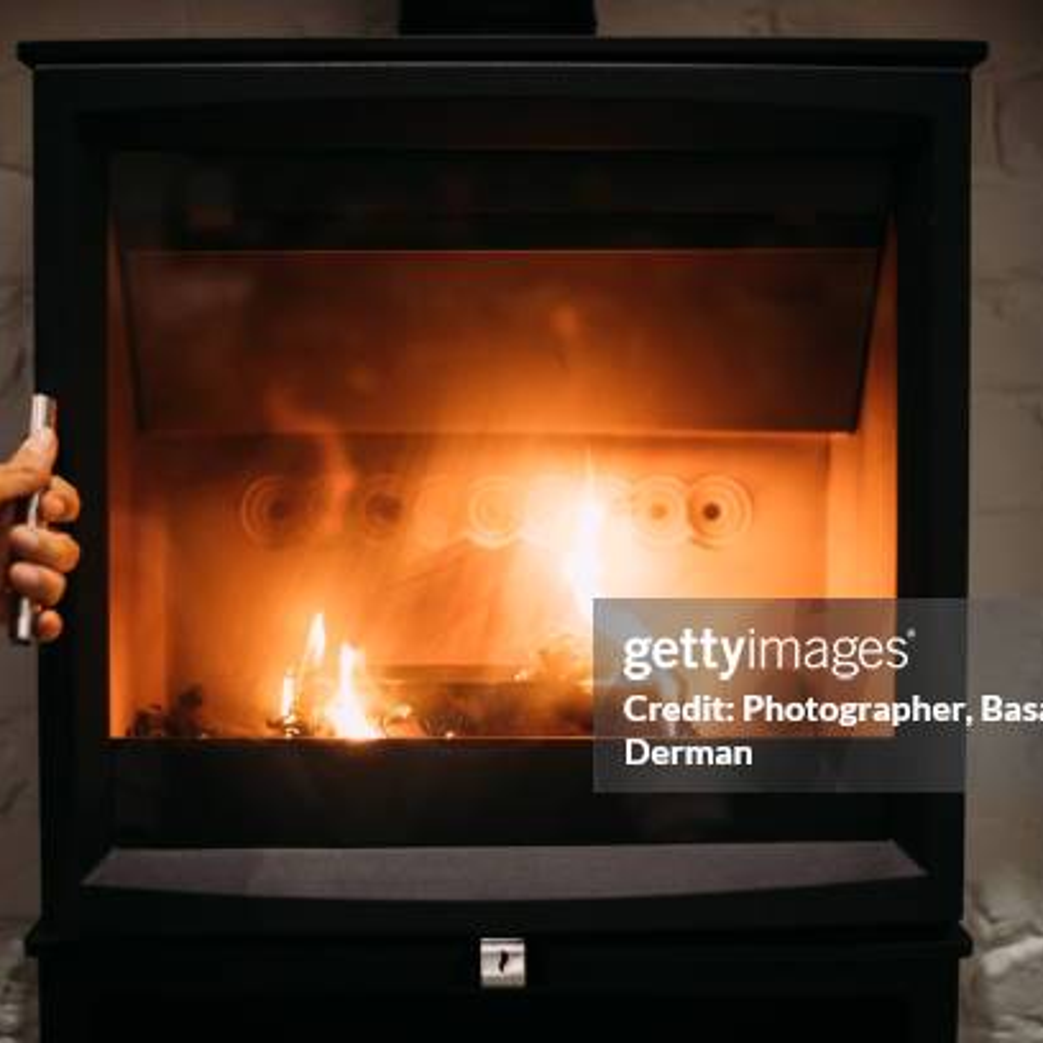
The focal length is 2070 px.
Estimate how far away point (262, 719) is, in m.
1.307
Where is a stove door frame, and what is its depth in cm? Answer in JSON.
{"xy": [489, 72], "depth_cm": 114.2}
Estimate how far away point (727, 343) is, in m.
1.266
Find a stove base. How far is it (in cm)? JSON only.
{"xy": [558, 988], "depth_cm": 115.4}
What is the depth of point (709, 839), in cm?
119.5
